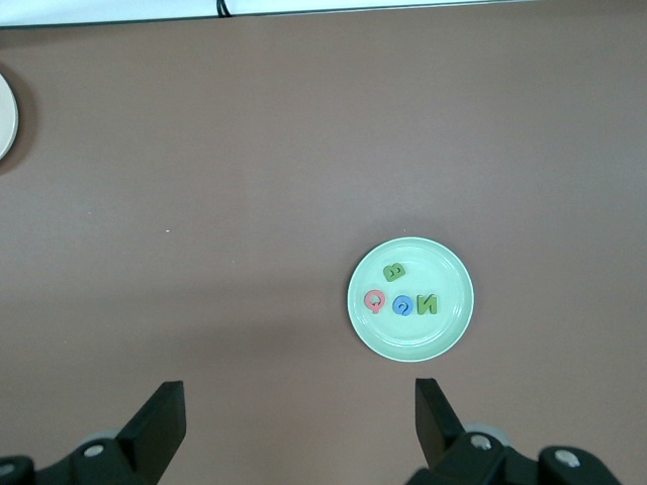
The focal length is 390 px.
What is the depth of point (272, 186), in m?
0.635
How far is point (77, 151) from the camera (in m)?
0.641
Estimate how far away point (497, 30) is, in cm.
61.9
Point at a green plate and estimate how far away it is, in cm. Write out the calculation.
Pixel: (445, 273)
Edges: (347, 299), (473, 299)
Apparent size = 473 - 347 = 126 px
True size ≈ 19.8 cm
Distance = focal length × true size / apparent size = 390 × 19.8 / 126 = 61.3 cm
